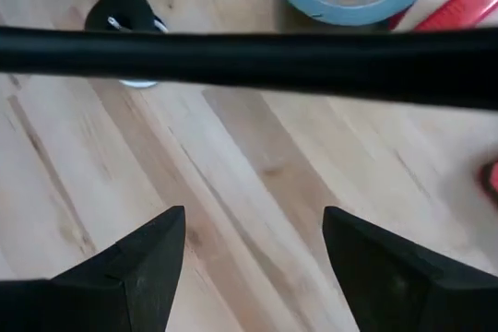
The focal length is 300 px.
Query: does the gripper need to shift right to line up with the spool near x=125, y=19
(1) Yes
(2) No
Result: 2
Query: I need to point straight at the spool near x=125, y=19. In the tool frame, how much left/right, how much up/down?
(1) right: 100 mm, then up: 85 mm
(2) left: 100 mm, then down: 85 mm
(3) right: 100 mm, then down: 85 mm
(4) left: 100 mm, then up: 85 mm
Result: 4
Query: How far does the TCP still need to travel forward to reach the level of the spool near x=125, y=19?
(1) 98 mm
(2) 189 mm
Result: 2
